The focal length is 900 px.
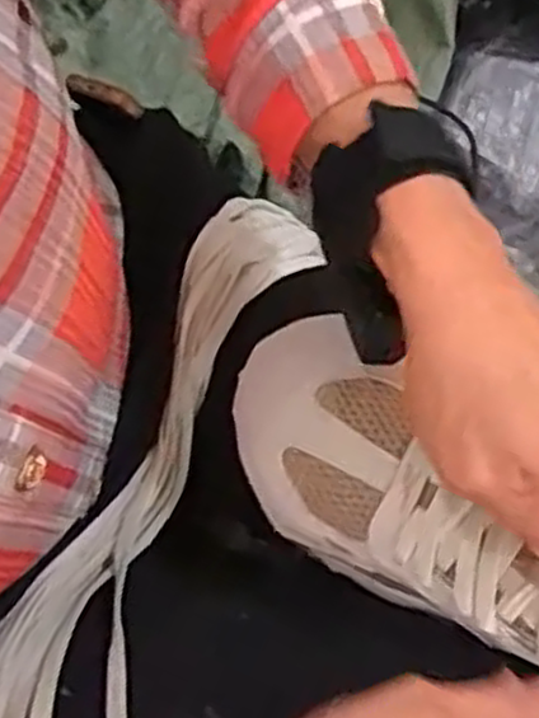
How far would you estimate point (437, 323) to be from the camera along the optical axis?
276 millimetres

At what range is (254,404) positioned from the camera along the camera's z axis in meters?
0.374

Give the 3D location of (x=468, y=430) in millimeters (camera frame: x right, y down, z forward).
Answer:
(62, 22, 276)

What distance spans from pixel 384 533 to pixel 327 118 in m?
0.157

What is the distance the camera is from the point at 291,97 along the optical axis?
0.305m

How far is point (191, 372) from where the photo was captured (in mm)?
429

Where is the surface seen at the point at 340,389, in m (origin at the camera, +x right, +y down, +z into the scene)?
(0.029, 0.011, 0.359)

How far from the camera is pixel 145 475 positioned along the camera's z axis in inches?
16.54

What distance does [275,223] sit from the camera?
0.461 m

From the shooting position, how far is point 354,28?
11.80 inches

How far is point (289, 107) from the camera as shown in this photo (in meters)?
0.309

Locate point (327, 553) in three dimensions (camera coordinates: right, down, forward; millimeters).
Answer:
(26, 78, 381)

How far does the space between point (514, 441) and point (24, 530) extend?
0.162m

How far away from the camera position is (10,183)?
0.782 feet
